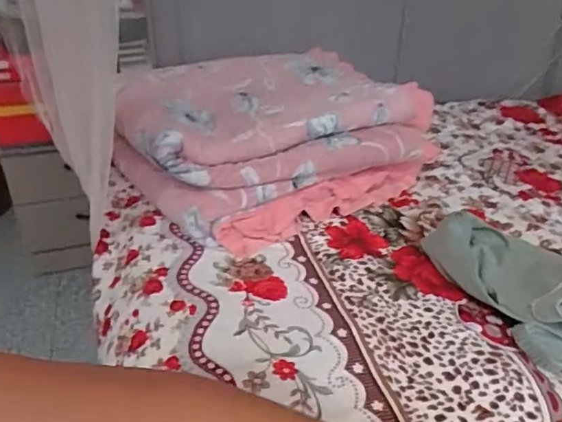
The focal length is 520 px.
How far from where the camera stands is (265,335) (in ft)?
1.77

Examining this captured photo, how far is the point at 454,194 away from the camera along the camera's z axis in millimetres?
822

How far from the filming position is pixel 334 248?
689 millimetres

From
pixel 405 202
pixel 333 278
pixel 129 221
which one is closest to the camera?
pixel 333 278

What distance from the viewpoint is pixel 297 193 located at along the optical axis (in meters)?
0.72

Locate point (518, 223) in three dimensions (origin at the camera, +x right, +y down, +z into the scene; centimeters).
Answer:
(34.5, 1.8, 75.0)

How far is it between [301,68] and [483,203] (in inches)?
14.21

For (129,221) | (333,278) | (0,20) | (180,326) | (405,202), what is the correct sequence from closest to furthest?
(180,326) < (333,278) < (129,221) < (405,202) < (0,20)

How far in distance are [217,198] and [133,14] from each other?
631 millimetres

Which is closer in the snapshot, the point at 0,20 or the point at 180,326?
the point at 180,326

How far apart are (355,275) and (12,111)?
838 mm

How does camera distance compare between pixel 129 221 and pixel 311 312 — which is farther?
pixel 129 221

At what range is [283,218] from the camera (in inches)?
27.89

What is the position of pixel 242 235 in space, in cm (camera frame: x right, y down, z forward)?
(-5.0, 3.2, 67.6)

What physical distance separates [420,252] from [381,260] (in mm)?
68

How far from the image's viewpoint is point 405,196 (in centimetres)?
80.7

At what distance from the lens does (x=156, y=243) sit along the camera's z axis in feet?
2.20

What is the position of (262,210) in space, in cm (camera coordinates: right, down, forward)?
(-2.4, 0.0, 68.8)

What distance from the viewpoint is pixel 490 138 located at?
1.01 meters

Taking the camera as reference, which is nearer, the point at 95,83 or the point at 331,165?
the point at 95,83

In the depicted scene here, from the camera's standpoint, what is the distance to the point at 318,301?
59.6 centimetres

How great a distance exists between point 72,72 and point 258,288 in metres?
0.31

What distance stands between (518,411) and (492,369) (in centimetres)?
4.9
